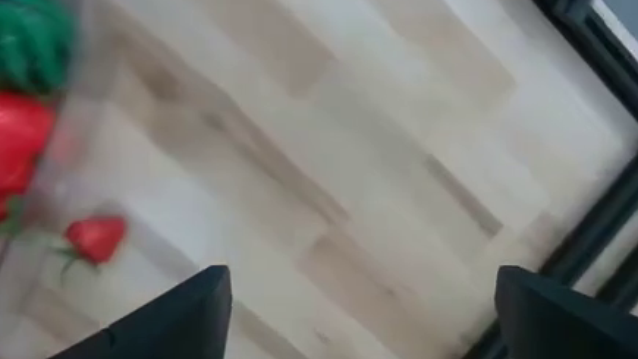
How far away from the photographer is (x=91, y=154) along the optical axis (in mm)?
327

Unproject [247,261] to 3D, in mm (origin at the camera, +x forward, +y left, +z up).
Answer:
(343, 51, -59)

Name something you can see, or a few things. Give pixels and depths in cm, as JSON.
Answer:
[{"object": "black frame rail", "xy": [599, 236], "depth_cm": 36.4}]

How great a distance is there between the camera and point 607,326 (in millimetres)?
73

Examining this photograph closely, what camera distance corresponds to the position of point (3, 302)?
12.64 inches

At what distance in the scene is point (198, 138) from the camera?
33.7cm

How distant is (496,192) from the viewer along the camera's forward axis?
368 millimetres

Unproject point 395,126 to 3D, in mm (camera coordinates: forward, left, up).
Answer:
(356, -57, 39)

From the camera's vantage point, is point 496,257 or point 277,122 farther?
point 496,257

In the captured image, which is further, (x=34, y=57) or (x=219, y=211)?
(x=219, y=211)

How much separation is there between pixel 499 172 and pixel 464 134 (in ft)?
0.136

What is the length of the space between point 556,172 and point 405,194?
0.126m

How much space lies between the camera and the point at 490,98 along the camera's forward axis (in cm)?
36.6

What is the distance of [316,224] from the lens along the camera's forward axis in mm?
349

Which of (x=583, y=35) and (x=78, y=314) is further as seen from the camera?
(x=583, y=35)

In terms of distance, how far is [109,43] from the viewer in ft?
1.074

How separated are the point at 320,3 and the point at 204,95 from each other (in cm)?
10.5

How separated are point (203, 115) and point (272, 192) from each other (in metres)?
0.072
